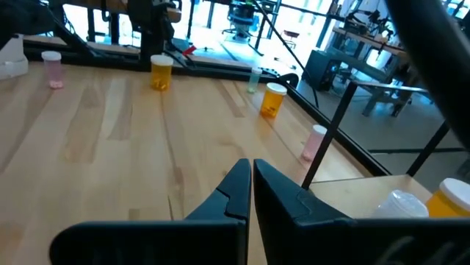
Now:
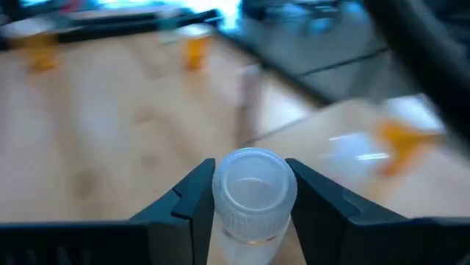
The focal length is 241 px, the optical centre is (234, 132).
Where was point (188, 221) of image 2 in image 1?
on the gripper
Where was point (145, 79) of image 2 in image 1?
[228, 114]
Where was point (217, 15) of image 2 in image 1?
[292, 79]
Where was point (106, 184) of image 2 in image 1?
[191, 181]
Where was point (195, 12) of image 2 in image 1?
[275, 73]
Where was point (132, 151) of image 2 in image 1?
[212, 164]
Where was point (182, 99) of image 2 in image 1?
[254, 137]
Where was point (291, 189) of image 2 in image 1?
moved
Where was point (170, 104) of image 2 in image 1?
[245, 139]
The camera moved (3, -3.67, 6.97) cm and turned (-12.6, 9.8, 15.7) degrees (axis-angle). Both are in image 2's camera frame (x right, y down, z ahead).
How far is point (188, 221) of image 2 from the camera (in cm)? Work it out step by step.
In image 1: it moves with the camera, so can't triangulate
Depth ≈ 5.8 cm
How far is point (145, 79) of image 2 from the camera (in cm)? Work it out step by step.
In image 1: (228, 114)
Lens distortion: small
With the camera's turn undone = (228, 114) rotated by (12.6, -9.8, -15.7) degrees = (173, 67)
Parallax in x = 173 - 145 = 28 px
Pixels from centre = 173 - 234 = -61 px
Depth = (focal length * move right - pixels from centre * move ahead) / parallax = (241 * 3 - (-61) * 6.97) / 28 = (723 - (-425.17)) / 28 = 1148.17 / 28 = 41.0 cm
